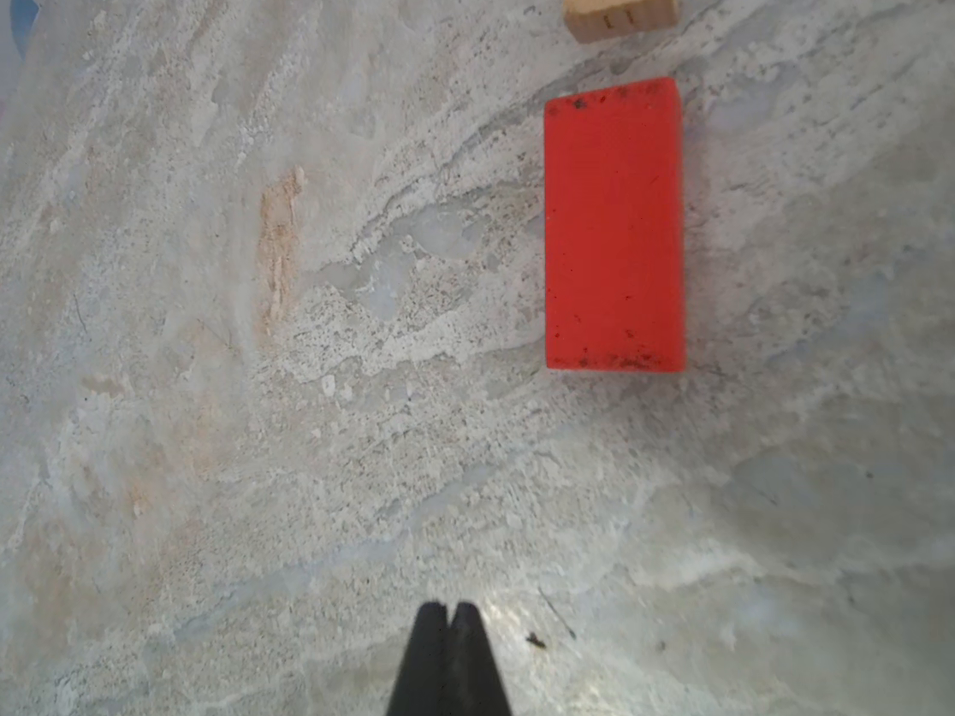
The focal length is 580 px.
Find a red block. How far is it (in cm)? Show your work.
Location: (613, 209)
Edges: (611, 88), (616, 370)
Size in the image = sqrt((616 - 611)^2 + (370 - 88)^2) = 282 px
Physical size: about 6.0 cm
Distance = focal length * physical size / size in the image = 580 * 6.0 / 282 = 12.3 cm
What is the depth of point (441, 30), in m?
0.170
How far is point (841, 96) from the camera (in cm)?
12.3
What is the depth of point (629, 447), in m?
0.140
